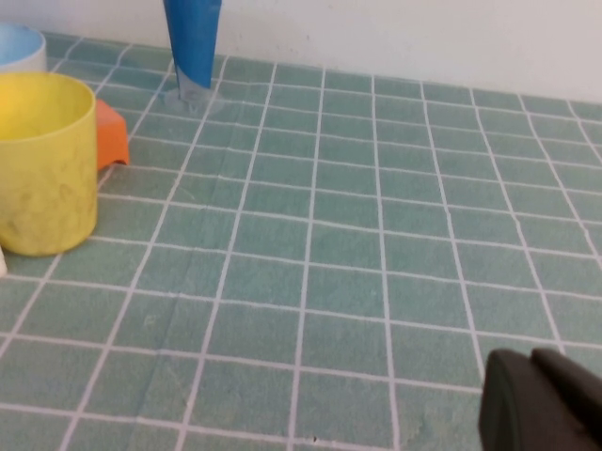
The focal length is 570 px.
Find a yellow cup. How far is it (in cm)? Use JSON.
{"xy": [42, 160], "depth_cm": 29.3}
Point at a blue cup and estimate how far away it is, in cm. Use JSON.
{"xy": [17, 48], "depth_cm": 38.4}
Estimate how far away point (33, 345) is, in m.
0.292
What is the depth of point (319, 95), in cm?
52.7
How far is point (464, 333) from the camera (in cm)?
33.0
